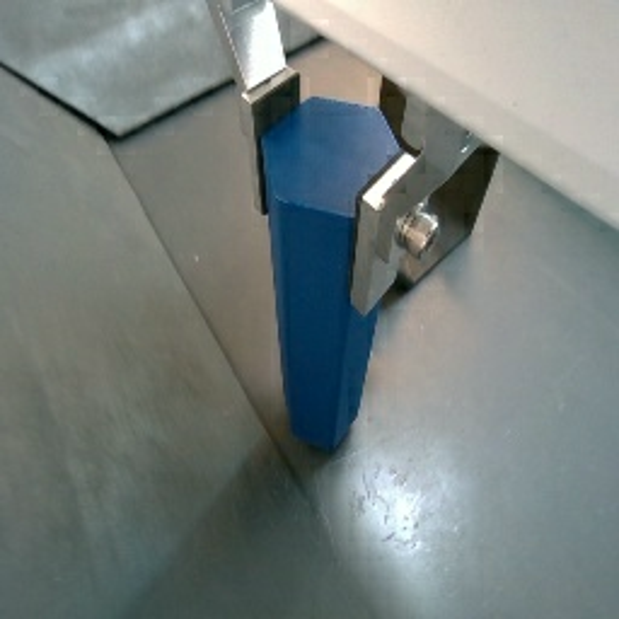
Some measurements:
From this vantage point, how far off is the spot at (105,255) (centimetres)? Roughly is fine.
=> 26
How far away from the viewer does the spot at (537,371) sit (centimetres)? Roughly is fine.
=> 27
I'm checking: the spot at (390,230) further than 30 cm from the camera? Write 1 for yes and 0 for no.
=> 0
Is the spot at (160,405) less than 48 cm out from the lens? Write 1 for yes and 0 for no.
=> 1
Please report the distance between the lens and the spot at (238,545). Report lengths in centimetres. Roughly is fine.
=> 18
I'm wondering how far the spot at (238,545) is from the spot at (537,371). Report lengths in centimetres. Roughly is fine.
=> 23
